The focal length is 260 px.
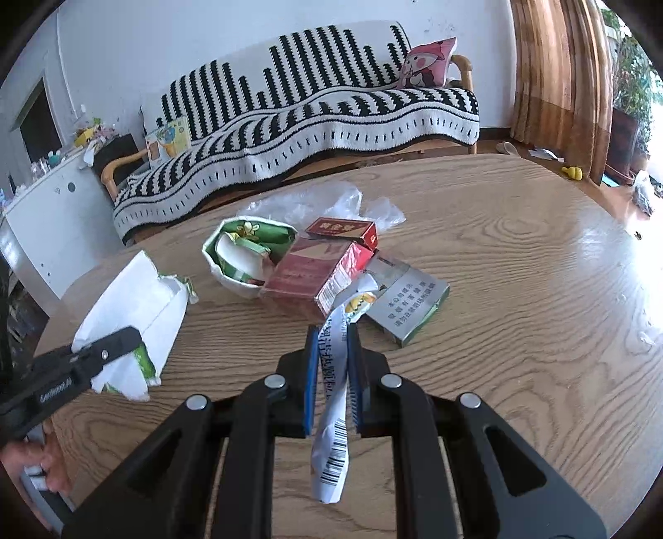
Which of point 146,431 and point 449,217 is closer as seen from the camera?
point 146,431

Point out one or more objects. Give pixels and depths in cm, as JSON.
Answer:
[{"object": "smaller red box", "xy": [343, 230], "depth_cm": 20.4}, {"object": "grey-and-green pack", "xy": [410, 304], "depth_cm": 17.0}, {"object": "red carton", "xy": [319, 275], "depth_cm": 17.3}, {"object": "barcode", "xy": [336, 450], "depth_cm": 8.3}, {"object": "crumpled green-and-white bag", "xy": [245, 257], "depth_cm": 20.2}]

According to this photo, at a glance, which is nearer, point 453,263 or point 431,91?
point 453,263

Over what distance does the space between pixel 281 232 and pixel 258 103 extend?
1231 millimetres

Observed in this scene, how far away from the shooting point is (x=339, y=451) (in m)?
0.08

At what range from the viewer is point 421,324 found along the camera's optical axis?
6.36 inches

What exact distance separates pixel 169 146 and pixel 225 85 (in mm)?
454

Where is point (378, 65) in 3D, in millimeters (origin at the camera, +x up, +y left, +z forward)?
(1100, -249, 1011)

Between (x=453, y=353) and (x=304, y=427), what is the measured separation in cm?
12.4

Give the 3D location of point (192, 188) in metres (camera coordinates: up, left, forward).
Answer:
(0.310, 0.522, 0.812)

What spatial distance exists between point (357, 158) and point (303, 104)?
1.804 feet

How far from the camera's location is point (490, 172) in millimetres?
300

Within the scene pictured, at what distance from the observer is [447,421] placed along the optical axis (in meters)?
0.06

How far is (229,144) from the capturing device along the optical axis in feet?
2.54

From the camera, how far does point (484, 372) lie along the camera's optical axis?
0.13m

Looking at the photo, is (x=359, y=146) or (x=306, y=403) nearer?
(x=306, y=403)

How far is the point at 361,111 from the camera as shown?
74.0 cm

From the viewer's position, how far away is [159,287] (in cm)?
16.7
